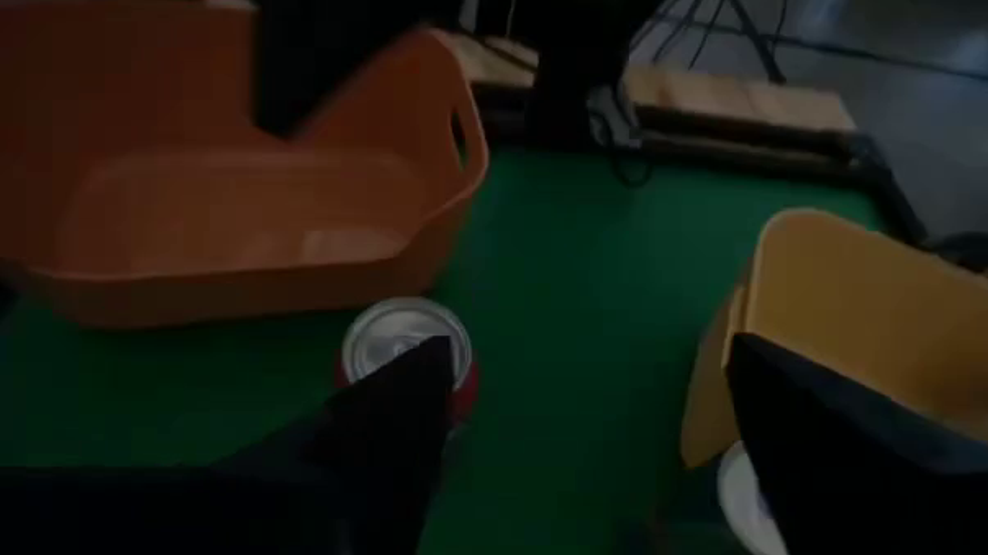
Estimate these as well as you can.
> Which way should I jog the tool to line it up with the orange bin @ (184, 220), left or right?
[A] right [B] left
[B] left
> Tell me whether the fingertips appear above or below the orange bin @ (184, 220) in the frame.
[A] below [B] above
[A] below
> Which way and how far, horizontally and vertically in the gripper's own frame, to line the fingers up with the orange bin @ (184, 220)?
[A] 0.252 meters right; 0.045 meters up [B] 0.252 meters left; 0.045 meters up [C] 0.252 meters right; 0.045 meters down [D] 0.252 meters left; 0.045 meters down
[D] 0.252 meters left; 0.045 meters down
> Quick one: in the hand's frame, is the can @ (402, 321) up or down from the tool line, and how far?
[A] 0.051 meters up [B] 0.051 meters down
[B] 0.051 meters down
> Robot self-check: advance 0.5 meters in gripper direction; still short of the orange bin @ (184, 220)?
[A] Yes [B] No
[B] No
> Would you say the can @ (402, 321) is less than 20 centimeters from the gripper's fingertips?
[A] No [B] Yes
[B] Yes
